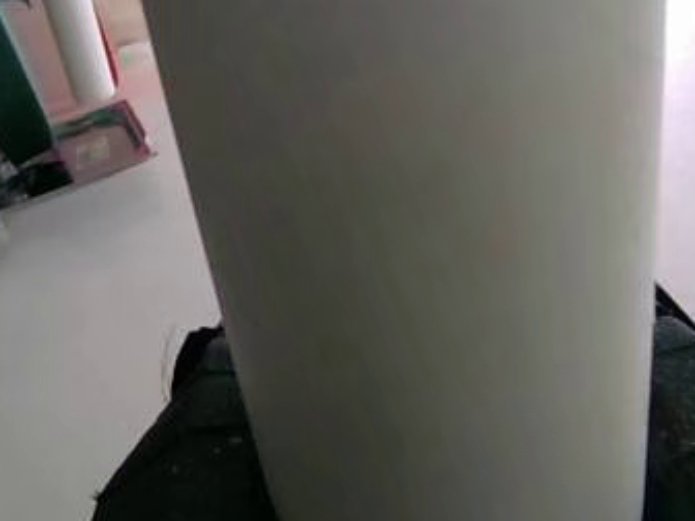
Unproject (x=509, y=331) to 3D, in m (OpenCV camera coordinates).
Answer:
(0.011, 0.005, 0.054)

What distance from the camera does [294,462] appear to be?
0.200ft

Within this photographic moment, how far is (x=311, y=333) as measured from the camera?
0.180ft

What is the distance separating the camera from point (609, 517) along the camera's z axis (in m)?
0.061

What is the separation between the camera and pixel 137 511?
0.066 metres

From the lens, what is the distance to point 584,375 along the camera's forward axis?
0.185 ft

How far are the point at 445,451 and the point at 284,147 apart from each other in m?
0.023

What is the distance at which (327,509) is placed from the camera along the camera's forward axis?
0.061 meters

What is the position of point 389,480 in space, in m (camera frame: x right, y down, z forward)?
(0.003, 0.015, 0.057)

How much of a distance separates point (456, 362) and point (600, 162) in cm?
1.6

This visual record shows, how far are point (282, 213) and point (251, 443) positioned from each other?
0.024 meters

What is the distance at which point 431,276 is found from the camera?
0.053 meters

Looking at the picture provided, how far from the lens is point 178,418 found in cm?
7.3

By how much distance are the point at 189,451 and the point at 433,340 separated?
2.6 centimetres

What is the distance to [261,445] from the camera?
0.065m

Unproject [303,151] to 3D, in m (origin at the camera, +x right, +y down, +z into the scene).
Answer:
(-0.003, -0.007, 0.053)
